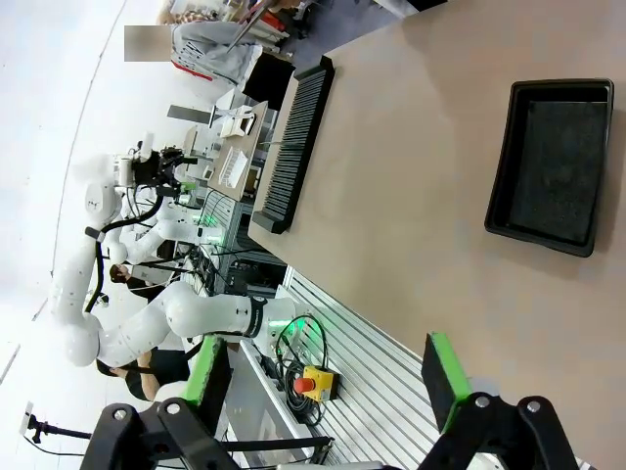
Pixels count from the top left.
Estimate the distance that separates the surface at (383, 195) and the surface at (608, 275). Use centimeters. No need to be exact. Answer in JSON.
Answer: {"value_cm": 40}
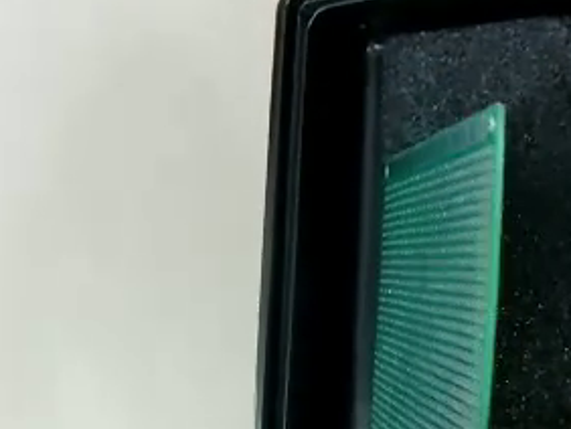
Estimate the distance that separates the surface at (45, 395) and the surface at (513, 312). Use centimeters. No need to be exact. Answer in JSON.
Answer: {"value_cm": 25}
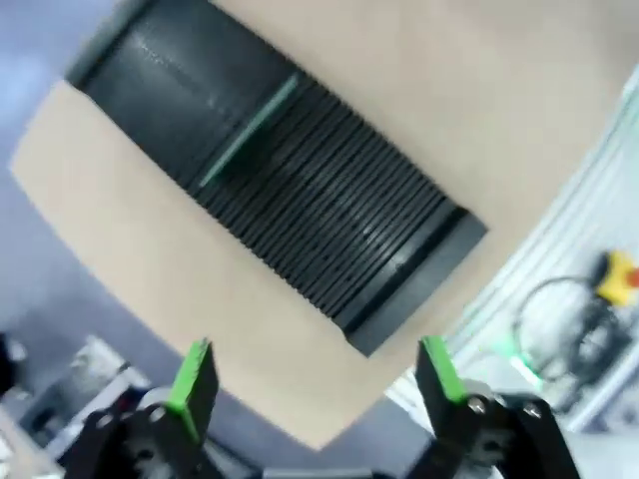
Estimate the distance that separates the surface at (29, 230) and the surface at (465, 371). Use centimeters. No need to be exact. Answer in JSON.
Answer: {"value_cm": 157}
